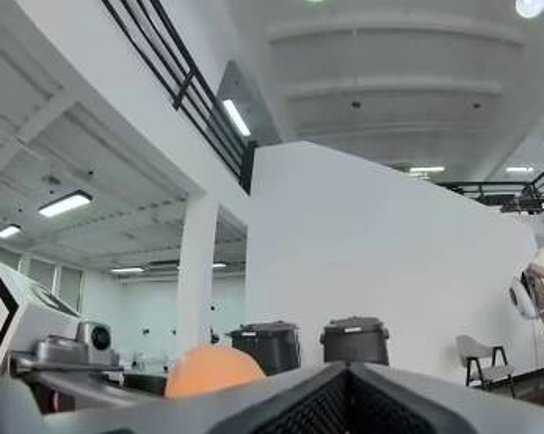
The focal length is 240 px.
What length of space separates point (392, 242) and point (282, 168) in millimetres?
1733

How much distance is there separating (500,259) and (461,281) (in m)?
0.636

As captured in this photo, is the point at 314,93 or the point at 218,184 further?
the point at 314,93

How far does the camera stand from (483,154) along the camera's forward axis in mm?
4956

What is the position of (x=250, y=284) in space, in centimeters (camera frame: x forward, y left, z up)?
(278.6, 27.5, -77.7)

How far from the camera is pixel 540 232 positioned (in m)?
2.668

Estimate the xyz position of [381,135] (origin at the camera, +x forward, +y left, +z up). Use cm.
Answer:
(576.9, -280.2, 227.6)

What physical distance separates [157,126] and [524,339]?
417.3cm

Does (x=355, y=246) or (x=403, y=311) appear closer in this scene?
(x=403, y=311)

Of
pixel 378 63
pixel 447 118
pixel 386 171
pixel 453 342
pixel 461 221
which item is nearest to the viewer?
pixel 453 342

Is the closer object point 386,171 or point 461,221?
point 461,221

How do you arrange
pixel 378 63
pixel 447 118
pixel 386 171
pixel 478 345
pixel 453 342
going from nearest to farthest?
1. pixel 478 345
2. pixel 453 342
3. pixel 386 171
4. pixel 378 63
5. pixel 447 118

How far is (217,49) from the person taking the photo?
3039 millimetres

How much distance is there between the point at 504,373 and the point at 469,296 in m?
0.987

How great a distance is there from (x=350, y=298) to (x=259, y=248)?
4.031 ft

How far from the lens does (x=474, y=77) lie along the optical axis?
3.693m

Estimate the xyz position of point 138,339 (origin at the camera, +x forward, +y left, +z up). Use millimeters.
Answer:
(5625, 3562, -2922)

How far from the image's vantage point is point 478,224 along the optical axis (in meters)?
2.126

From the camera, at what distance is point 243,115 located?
19.239 ft

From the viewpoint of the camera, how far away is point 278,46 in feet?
13.924

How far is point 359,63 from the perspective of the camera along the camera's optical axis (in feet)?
13.986

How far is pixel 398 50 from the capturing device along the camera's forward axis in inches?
149.29

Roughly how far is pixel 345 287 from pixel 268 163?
196.1 cm
